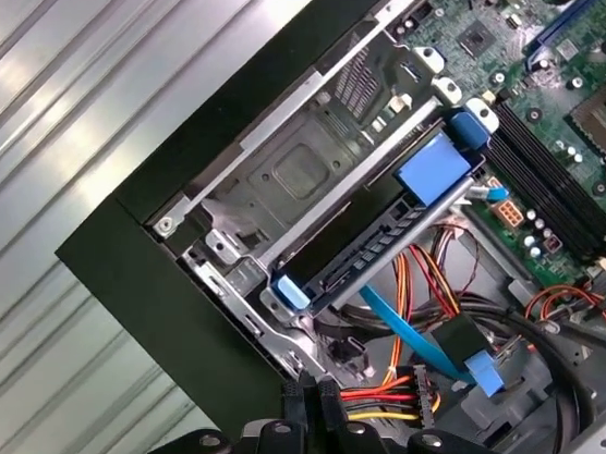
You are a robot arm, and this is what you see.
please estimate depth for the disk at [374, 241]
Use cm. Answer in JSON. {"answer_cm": 19.7}
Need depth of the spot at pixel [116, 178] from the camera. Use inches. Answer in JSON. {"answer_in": 13.8}
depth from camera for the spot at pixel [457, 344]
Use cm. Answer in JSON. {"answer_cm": 14.3}
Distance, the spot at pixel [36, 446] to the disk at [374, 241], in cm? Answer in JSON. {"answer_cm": 35.2}
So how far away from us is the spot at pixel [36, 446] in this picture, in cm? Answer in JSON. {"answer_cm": 35.2}
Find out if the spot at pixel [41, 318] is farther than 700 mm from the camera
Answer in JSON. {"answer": false}
